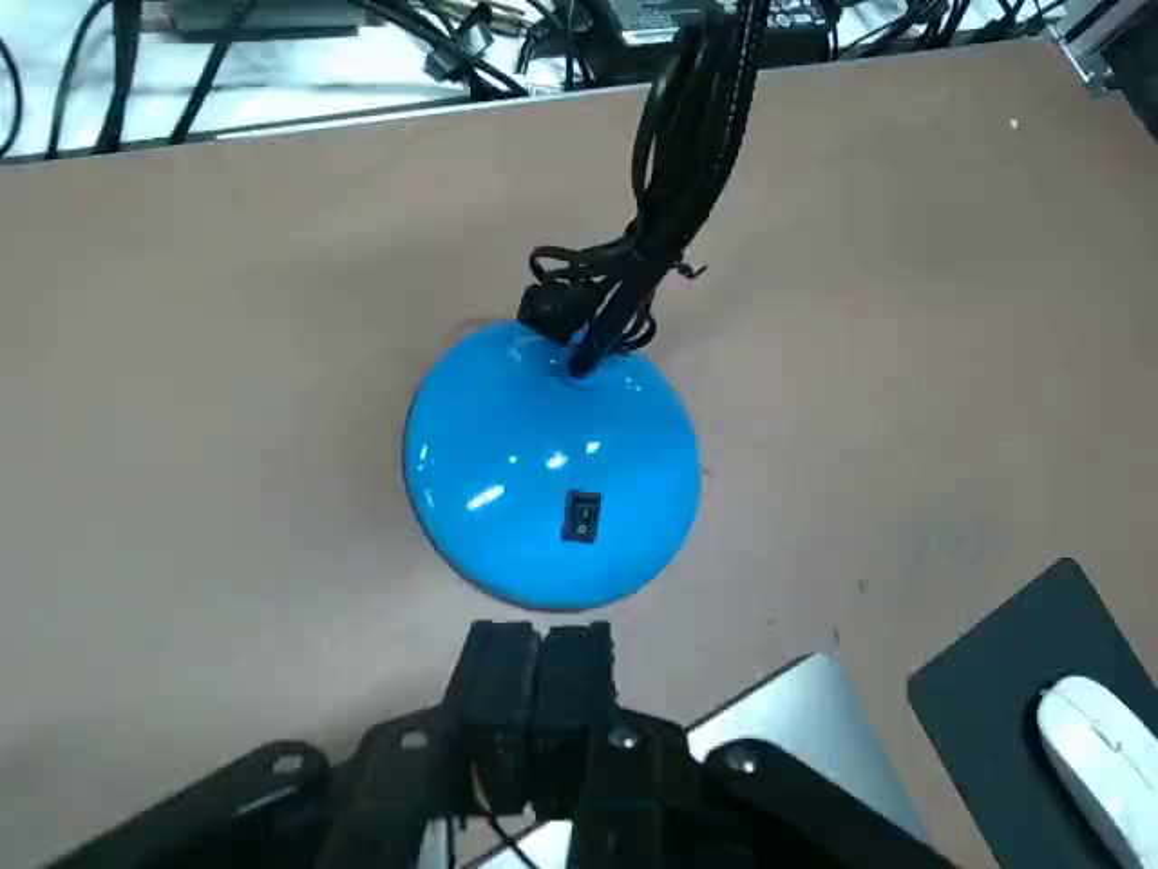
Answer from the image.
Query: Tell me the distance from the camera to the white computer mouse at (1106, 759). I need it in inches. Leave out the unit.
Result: 13.6
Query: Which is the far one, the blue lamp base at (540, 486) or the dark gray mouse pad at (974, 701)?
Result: dark gray mouse pad
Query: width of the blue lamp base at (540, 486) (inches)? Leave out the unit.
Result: 5.4
